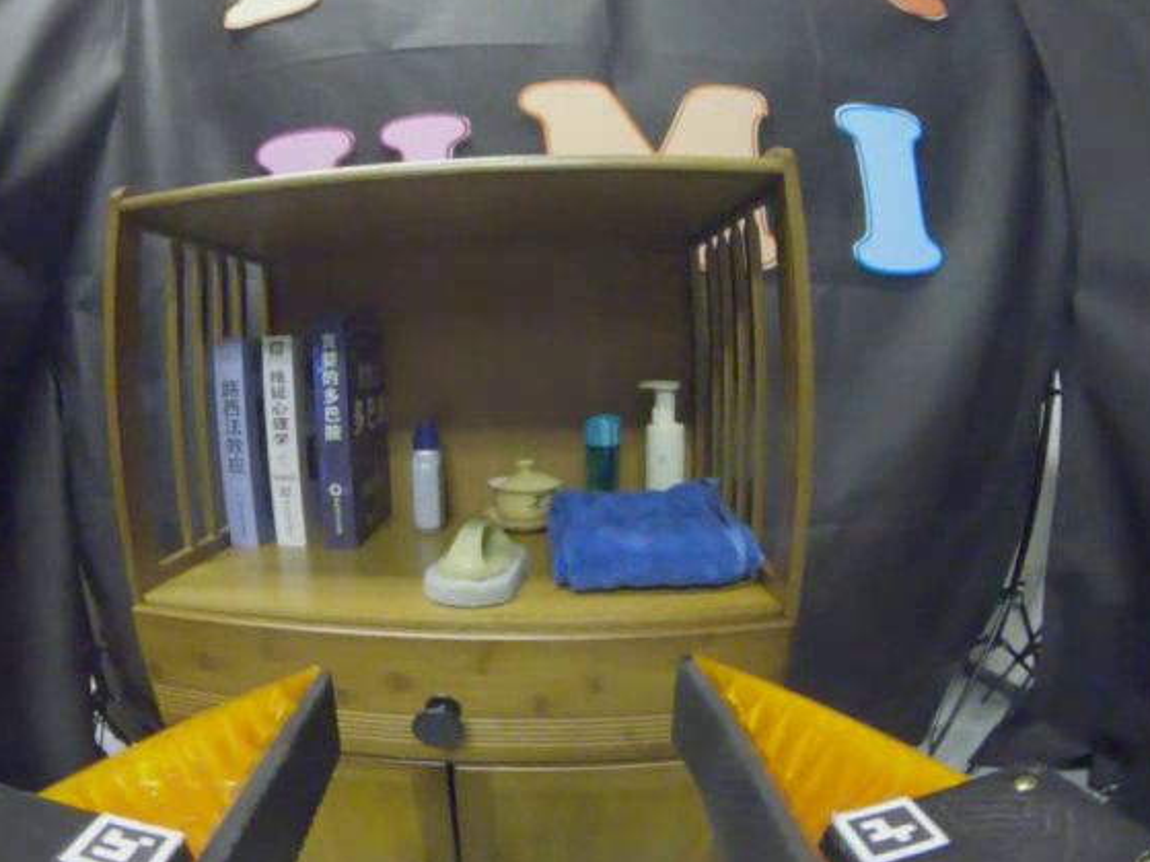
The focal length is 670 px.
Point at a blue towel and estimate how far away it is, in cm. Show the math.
Pixel: (638, 542)
Edge pixels: (552, 540), (750, 531)
Span in the image = √((750 - 552)² + (540 - 531)²) = 198 px
Actual span ≈ 16.9 cm
Depth = focal length · actual span / span in the image = 670 · 16.9 / 198 = 57.2 cm
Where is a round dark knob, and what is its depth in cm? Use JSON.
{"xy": [437, 727], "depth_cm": 44.6}
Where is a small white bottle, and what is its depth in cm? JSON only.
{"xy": [665, 439], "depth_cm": 73.8}
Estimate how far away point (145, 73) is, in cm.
82.5
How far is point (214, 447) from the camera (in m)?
0.671
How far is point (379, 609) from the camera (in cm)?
51.1
